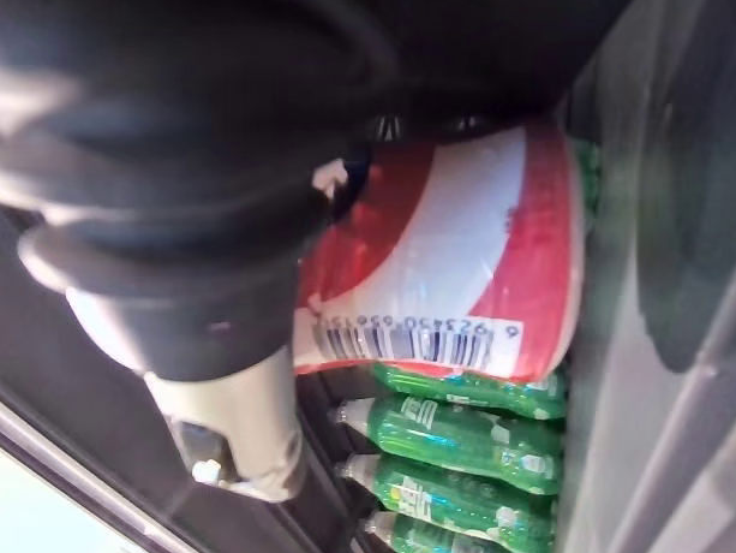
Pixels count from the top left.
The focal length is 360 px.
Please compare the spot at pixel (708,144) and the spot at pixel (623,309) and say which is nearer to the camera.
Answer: spot at pixel (708,144)
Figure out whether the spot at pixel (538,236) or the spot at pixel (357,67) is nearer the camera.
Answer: spot at pixel (357,67)
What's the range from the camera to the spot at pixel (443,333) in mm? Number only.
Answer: 91
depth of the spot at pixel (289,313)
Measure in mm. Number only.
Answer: 79
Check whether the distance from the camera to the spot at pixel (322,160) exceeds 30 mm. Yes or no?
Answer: Yes.
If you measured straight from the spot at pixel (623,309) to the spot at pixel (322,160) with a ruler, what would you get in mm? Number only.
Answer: 87
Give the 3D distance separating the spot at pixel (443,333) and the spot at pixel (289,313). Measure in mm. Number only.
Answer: 39
